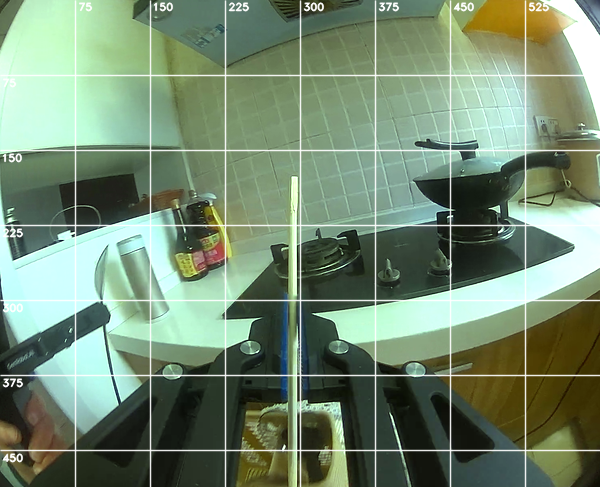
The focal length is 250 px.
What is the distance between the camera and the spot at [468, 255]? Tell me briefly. That's 15.9 inches.
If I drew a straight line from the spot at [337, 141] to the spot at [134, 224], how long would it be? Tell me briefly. I get 27.7 inches.
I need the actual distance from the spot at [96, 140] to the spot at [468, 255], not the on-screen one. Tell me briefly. It's about 38.4 inches.
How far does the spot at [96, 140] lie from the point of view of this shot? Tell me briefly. It's 19.2 inches away.
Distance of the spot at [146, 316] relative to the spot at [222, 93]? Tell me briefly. roughly 32.5 inches
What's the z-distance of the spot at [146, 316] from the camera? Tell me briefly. Estimated at 18.9 inches.
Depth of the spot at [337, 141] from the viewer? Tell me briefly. The spot at [337, 141] sits about 30.6 inches away.
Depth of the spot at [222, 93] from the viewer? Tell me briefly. I'd say 31.5 inches.
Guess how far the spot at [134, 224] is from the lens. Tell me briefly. About 24.5 inches.
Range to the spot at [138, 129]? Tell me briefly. About 25.7 inches from the camera.
